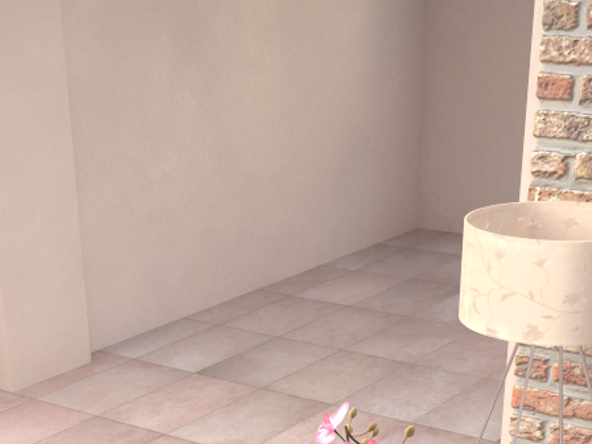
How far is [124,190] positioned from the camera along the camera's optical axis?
4550 millimetres

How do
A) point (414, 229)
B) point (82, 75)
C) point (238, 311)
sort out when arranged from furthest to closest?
1. point (414, 229)
2. point (238, 311)
3. point (82, 75)

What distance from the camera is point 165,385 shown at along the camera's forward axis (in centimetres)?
410

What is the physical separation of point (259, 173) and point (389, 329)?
95 centimetres

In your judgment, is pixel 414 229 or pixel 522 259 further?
pixel 414 229

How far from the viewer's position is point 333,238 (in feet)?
18.9

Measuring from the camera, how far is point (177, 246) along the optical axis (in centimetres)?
483

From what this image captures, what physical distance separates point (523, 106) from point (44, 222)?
107 inches

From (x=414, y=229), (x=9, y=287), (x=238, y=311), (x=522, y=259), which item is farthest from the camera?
(x=414, y=229)

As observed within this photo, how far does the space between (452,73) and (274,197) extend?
52.4 inches

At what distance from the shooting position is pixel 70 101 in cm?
429

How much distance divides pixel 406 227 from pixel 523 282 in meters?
3.90

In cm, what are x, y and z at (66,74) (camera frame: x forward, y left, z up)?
(426, 77, 48)

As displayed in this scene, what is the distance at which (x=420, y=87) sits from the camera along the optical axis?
6.26 m

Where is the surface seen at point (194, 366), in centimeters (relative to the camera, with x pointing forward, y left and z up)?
(429, 36, -50)

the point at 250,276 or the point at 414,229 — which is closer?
the point at 250,276

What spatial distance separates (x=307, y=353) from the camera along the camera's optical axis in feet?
14.5

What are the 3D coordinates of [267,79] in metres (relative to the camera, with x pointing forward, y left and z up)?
(5.21, 0.12, 0.55)

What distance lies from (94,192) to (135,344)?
579 millimetres

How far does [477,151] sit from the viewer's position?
6167mm

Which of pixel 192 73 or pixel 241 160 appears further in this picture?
pixel 241 160

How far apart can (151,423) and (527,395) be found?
1.33 meters

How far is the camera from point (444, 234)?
626 centimetres
